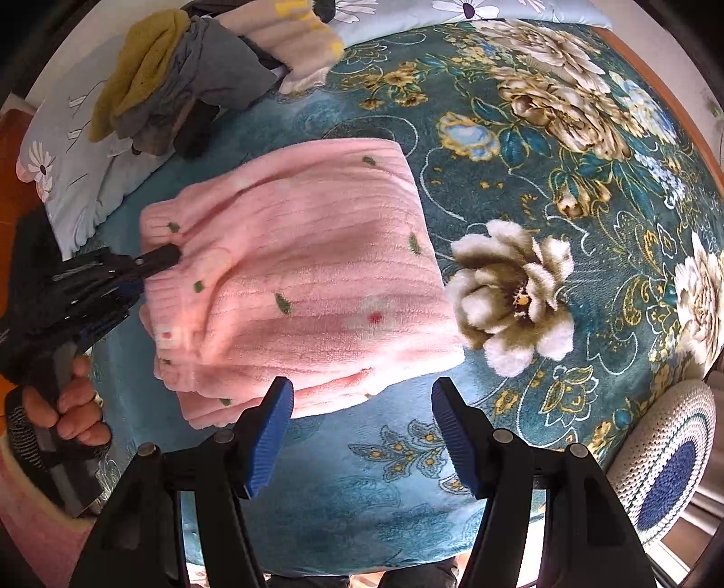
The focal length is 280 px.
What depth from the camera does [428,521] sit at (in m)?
0.240

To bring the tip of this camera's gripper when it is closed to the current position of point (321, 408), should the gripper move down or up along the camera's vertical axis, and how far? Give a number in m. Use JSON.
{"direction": "down", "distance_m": 0.042}

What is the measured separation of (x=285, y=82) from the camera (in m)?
0.311

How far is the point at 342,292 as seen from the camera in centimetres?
18.6

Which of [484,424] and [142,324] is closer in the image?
[484,424]

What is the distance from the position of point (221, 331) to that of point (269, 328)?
42 millimetres

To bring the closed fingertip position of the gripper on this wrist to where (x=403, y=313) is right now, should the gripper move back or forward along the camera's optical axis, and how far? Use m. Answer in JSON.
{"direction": "forward", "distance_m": 0.051}

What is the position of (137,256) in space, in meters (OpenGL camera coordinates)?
(-0.378, 0.086, -0.346)

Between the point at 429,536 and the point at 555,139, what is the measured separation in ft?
1.737

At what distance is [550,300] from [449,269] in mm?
118

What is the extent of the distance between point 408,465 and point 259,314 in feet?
0.690

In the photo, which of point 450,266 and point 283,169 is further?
point 450,266

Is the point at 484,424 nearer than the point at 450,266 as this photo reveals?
Yes

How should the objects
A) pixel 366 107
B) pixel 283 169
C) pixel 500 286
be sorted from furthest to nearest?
1. pixel 366 107
2. pixel 500 286
3. pixel 283 169

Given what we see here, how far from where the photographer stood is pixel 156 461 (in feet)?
0.185

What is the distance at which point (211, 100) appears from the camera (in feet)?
0.945

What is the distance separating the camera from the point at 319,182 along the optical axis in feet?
0.689

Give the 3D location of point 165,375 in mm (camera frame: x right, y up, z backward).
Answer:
(-170, -59, -190)

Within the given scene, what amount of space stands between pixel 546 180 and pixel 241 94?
452 mm

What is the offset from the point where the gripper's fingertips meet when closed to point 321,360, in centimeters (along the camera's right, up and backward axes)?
(-2.8, 0.1, -5.0)

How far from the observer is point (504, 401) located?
0.241 meters

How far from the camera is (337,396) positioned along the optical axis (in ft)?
0.647

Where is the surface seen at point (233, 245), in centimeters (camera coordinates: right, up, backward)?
(-10.3, 4.9, -20.0)

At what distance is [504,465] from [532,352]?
22.3 centimetres

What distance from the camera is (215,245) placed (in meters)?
0.196

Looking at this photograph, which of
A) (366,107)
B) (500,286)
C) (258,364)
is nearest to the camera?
(258,364)

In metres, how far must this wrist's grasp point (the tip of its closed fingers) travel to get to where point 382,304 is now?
0.067
